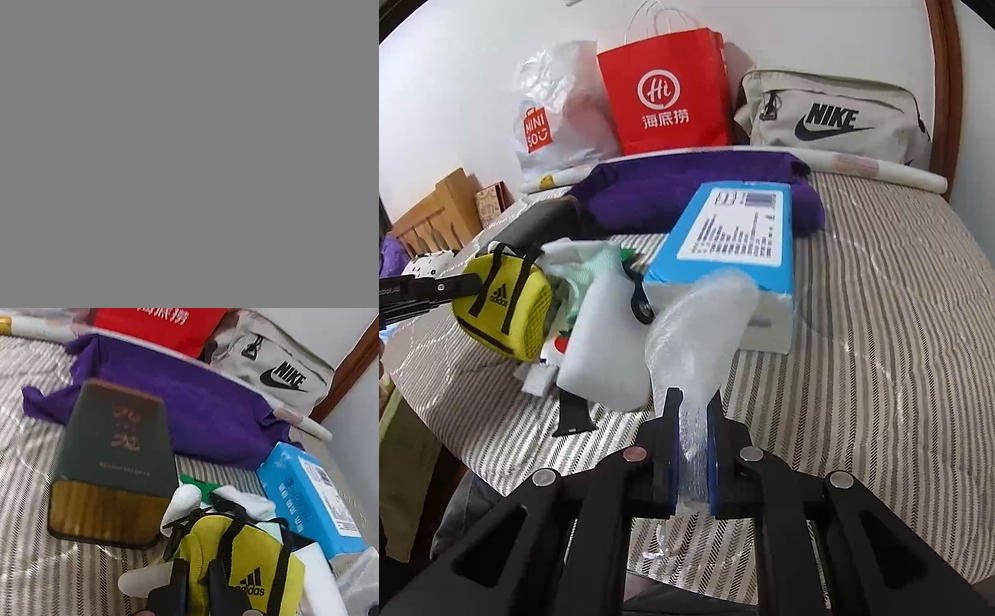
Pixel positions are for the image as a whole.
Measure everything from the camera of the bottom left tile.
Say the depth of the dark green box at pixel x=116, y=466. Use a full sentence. In this image, the depth of the dark green box at pixel x=116, y=466 is roughly 14.5 cm.
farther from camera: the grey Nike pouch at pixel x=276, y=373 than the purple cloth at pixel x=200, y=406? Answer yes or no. Yes.
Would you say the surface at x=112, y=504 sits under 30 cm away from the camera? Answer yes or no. Yes.
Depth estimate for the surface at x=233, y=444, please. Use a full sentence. The estimated depth of the surface at x=233, y=444 from the camera is 29.7 cm.
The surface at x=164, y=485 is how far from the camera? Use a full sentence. From where the picture was taken, the surface at x=164, y=485 is about 15.3 cm away.
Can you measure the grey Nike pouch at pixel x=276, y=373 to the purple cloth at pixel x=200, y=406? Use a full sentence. The distance separating the grey Nike pouch at pixel x=276, y=373 and the purple cloth at pixel x=200, y=406 is roughly 24.8 cm.
